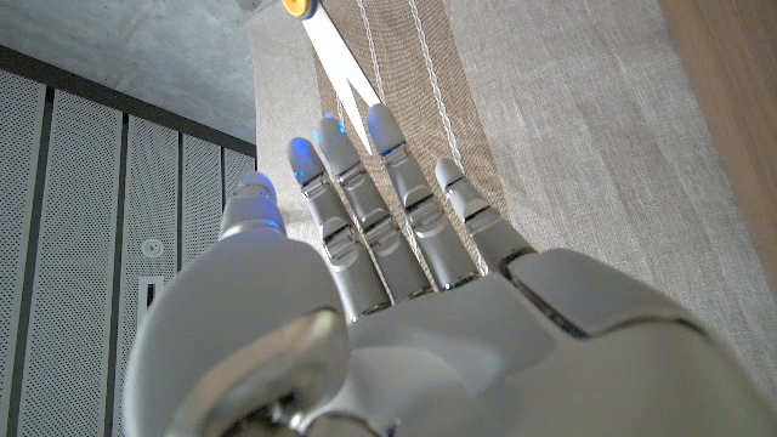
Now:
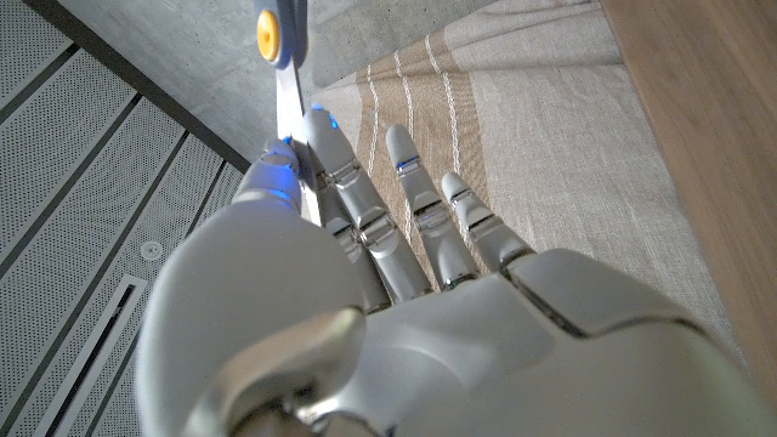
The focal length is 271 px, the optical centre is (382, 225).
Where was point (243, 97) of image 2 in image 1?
[169, 52]
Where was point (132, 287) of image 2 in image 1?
[152, 285]
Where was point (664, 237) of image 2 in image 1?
[655, 82]
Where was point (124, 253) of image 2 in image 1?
[128, 259]
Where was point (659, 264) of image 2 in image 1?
[650, 113]
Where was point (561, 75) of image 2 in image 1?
out of view
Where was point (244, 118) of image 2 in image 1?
[181, 76]
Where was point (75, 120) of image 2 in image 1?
[1, 143]
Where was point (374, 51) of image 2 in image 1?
out of view
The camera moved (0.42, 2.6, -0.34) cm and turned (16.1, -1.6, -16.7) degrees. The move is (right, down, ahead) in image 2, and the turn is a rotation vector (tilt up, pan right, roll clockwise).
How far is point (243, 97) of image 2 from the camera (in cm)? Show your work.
In image 1: (169, 52)
Lens distortion: small, but non-square pixels can throw off triangulation
Estimated depth ≈ 116.0 cm
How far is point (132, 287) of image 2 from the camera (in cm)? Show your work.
In image 1: (152, 285)
Lens distortion: small
With the camera's turn undone = (152, 285) rotated by (-16.1, 1.6, 16.7) degrees = (130, 294)
Disparity in y = 294 - 287 = 7 px, too small to triangulate
Estimated depth ≈ 103.8 cm
